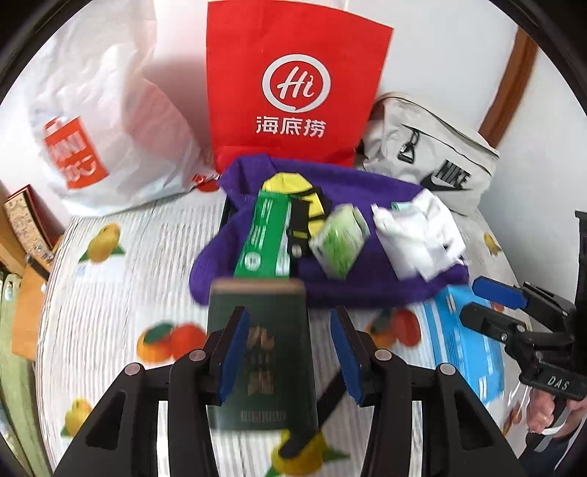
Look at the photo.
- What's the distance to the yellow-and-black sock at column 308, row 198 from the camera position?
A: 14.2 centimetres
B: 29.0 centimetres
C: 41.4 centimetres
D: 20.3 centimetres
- B
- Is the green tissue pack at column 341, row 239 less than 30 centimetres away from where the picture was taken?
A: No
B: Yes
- B
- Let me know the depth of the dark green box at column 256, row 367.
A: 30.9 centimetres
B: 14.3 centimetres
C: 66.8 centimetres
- B
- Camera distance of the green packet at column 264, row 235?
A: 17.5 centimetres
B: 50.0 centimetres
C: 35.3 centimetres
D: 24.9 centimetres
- D
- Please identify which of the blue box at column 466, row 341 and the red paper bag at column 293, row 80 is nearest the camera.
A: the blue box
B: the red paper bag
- A
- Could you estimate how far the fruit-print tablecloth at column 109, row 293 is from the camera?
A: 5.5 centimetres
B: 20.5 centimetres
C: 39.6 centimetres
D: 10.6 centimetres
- B
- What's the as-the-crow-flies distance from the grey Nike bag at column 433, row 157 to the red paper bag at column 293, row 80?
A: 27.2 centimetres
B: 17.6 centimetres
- A
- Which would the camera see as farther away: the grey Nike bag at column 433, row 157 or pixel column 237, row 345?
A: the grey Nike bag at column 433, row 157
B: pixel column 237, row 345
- A
